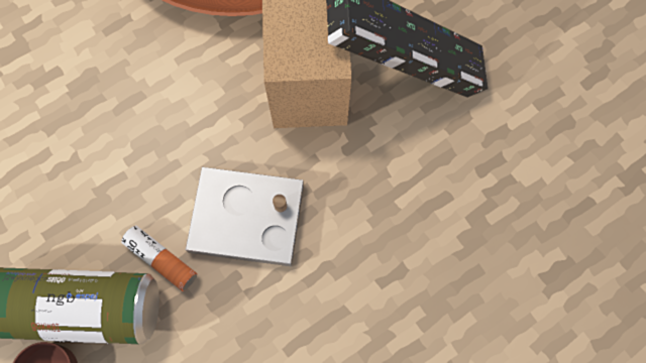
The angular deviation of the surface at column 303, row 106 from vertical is 0 degrees.
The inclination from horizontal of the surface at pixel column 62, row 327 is 42 degrees.
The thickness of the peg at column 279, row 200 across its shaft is 1 cm.
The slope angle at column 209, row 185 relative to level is 0 degrees.
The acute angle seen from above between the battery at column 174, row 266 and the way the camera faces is 53 degrees.
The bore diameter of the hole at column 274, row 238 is 2 cm.
